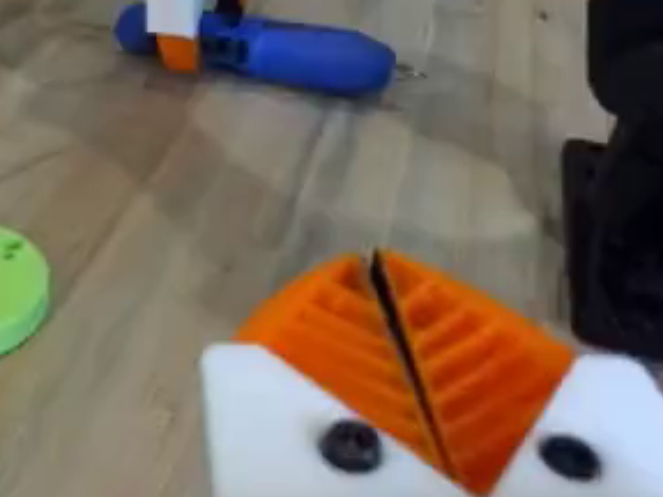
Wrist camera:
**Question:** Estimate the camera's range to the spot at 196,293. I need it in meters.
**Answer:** 0.424 meters

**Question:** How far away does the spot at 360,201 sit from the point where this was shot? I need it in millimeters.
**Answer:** 515 millimeters

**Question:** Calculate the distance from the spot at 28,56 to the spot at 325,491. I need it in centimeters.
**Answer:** 56.7 centimeters

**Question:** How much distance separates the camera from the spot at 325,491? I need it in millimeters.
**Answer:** 110 millimeters

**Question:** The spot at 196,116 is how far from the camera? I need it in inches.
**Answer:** 22.3 inches

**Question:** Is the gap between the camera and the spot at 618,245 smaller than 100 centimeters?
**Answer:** yep

